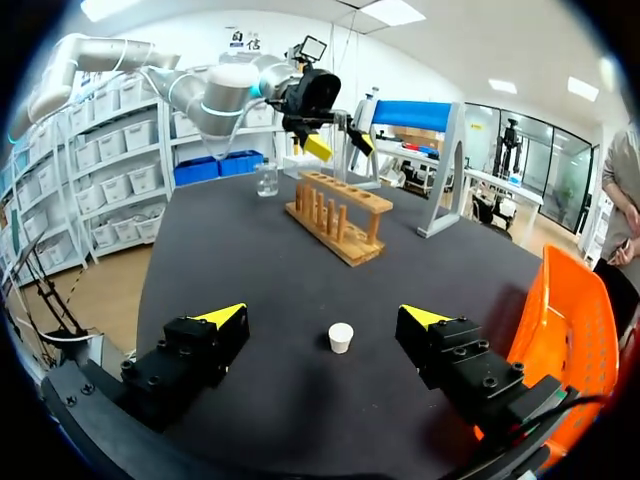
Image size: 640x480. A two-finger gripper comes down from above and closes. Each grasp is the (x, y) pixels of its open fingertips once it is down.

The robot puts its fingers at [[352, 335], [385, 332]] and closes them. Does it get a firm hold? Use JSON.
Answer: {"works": false, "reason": "finger_hits_object"}

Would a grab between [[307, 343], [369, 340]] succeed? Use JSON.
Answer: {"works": true}

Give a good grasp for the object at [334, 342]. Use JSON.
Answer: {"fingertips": [[316, 339], [361, 344]]}

